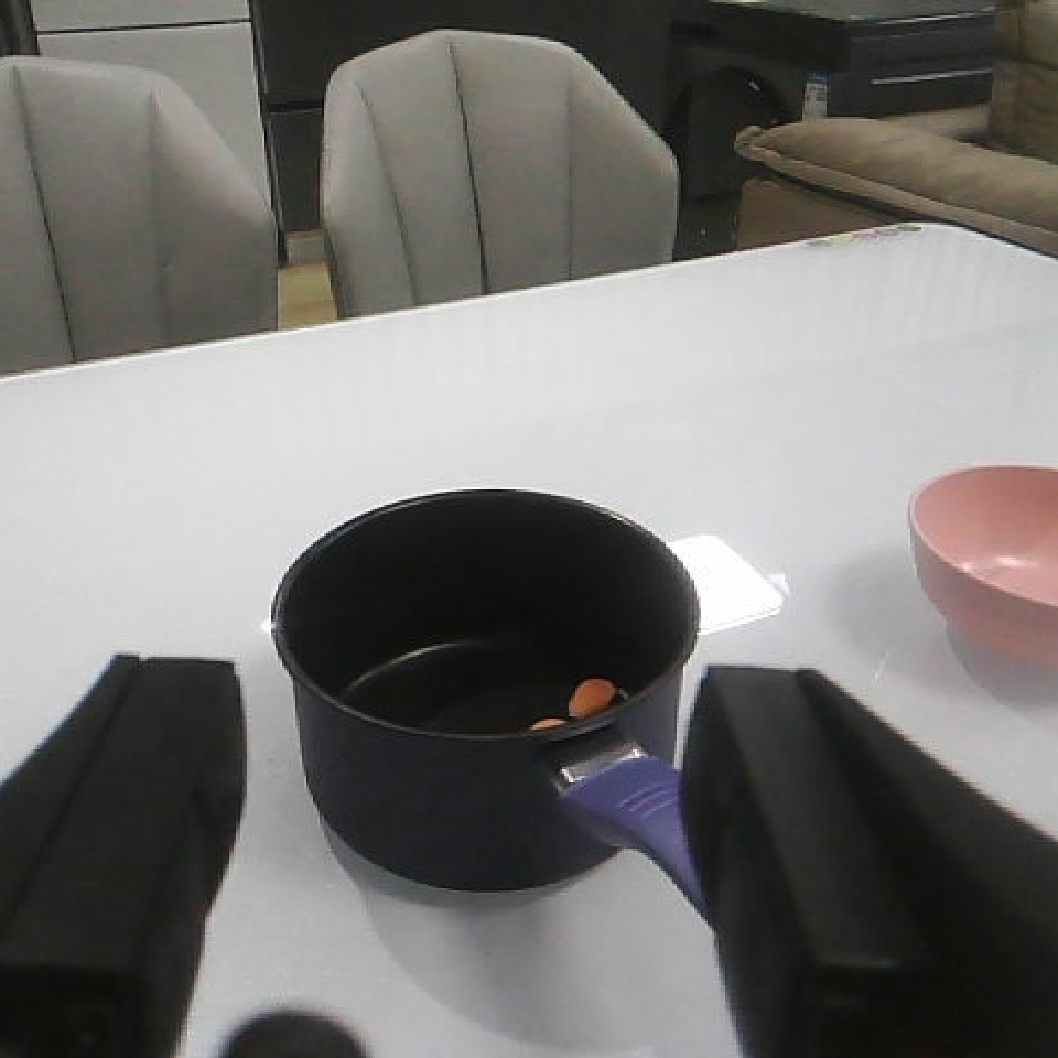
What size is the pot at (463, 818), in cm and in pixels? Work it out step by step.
Actual size ~ 17.0 cm
Edges: (484, 490), (484, 891)
Size in the image = 891 - 490 = 401 px
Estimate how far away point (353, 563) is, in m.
0.481
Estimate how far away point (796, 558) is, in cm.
59.6
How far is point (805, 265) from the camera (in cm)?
101.6
